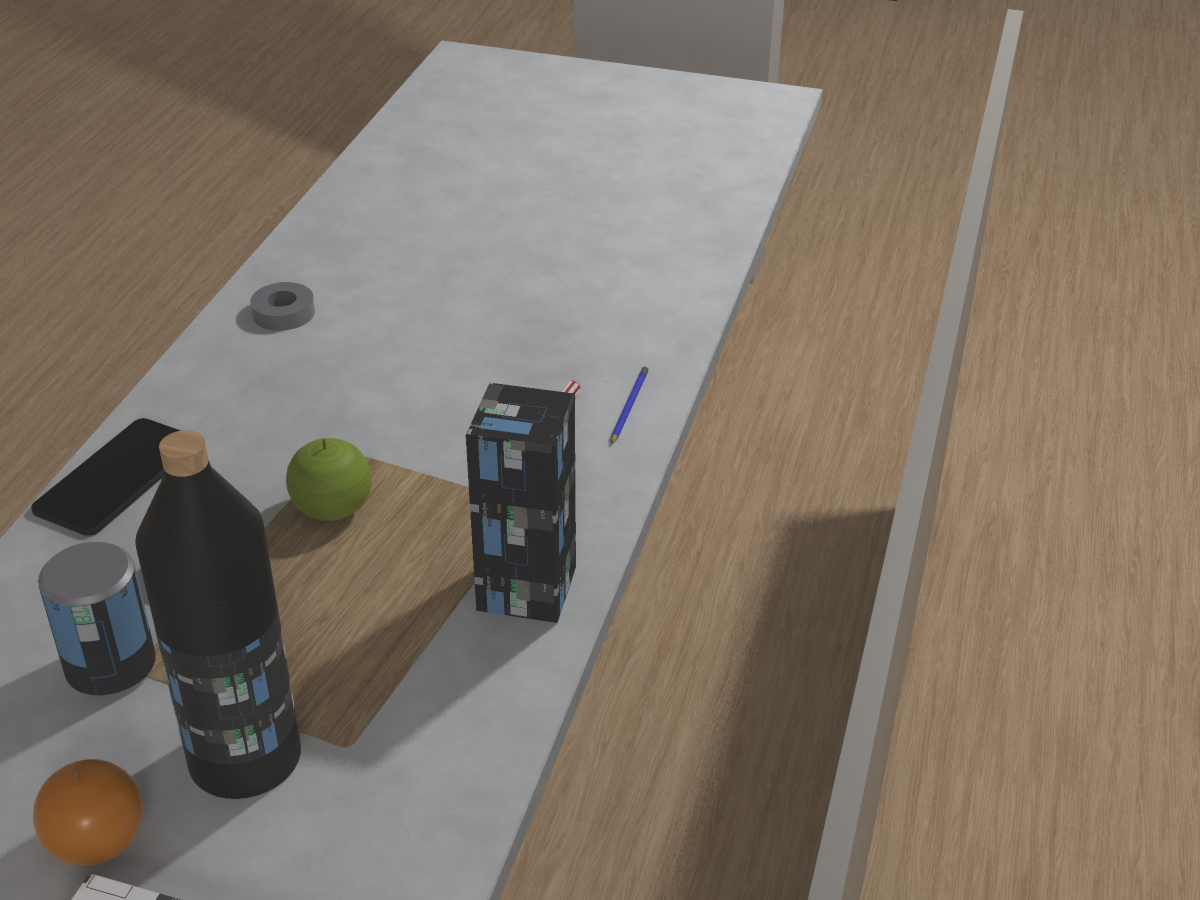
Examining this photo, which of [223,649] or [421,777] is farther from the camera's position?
[421,777]

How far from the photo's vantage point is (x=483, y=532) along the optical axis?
132.7 cm

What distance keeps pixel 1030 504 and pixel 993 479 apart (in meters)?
0.080

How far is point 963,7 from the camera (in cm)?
418.4

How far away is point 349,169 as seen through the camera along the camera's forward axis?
201.2cm

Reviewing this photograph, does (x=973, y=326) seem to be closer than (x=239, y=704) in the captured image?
No

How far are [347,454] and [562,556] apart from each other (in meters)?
0.235

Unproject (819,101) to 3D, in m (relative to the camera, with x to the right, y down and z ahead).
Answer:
(0.301, -0.478, 2.189)

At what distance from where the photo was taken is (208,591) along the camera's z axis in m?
1.089

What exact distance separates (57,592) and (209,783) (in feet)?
0.629

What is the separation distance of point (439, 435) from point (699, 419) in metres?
1.237

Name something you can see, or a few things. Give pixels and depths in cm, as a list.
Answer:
- pen (629, 404): 161.2 cm

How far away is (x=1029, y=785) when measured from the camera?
2.138 metres

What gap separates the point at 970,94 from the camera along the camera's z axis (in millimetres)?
3779

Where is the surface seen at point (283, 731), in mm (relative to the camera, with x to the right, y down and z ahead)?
(-240, 214, 1211)

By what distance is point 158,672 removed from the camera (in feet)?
4.350

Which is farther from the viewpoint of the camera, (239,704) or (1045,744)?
(1045,744)

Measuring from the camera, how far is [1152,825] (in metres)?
2.086
